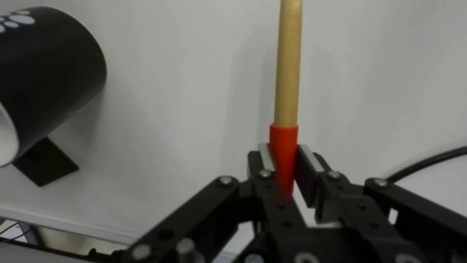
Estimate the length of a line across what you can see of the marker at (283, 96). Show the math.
True size ~ 1.3 cm
Edge pixels: (275, 96), (298, 97)
Size in the image = sqrt((298 - 275)**2 + (97 - 96)**2) = 23 px
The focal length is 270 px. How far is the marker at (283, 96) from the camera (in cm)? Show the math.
Distance = focal length * true size / size in the image = 270 * 1.3 / 23 = 15.3 cm
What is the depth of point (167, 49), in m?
0.224
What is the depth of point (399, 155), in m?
0.248
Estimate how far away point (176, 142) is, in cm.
27.7
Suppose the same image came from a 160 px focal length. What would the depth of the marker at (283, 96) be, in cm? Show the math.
Distance = focal length * true size / size in the image = 160 * 1.3 / 23 = 9.0 cm
